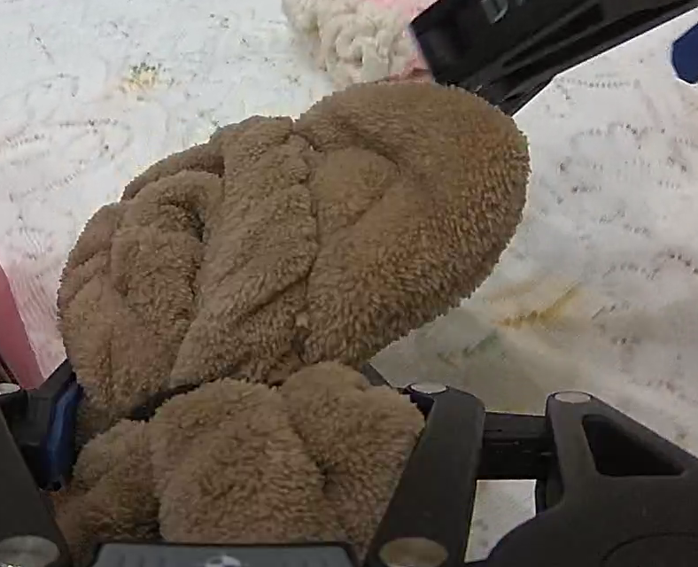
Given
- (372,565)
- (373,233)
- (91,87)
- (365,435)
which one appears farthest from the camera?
(91,87)

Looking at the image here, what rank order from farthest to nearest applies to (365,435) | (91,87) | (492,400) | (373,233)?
(91,87), (492,400), (373,233), (365,435)

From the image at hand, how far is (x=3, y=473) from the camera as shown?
7.3 centimetres

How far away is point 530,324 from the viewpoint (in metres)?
0.193

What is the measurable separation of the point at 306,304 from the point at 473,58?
74 mm

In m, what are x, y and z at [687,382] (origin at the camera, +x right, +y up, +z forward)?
(0.100, -0.031, 0.175)

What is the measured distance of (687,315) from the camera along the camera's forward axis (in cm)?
19.1

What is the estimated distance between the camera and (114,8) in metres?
0.382

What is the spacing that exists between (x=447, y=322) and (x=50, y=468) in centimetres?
12.8

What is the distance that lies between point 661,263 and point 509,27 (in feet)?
0.366

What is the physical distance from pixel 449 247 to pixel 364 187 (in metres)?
0.020

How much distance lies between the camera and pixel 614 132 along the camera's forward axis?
259mm

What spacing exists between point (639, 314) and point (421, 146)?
111 mm

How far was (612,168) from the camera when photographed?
24.2 centimetres

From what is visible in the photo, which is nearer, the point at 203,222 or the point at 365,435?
the point at 365,435

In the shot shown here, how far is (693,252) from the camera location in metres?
0.210

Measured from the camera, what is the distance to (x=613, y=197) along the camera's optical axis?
0.755 feet

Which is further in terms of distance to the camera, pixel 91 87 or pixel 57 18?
pixel 57 18

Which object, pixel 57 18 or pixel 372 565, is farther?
pixel 57 18

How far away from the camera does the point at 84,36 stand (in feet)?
1.169

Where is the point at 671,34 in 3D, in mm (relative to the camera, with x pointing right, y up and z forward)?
(188, 131, 324)

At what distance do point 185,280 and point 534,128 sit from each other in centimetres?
19.1

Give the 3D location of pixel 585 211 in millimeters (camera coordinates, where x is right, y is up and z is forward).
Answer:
(85, 24, 226)
